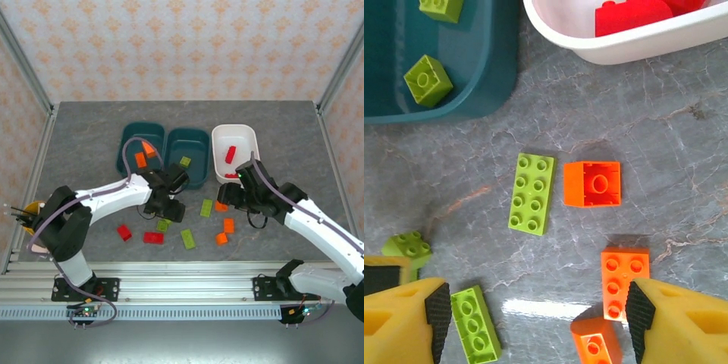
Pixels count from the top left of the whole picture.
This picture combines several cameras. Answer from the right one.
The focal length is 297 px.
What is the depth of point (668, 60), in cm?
20.8
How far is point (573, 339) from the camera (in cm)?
23.6
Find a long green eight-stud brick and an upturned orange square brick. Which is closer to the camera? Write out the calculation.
Long green eight-stud brick: pixel (532, 193), depth ≈ 23.9 cm
Upturned orange square brick: pixel (593, 184), depth ≈ 21.0 cm
Compare the depths: 21.0 < 23.9
Closer: upturned orange square brick
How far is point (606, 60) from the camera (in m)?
0.21
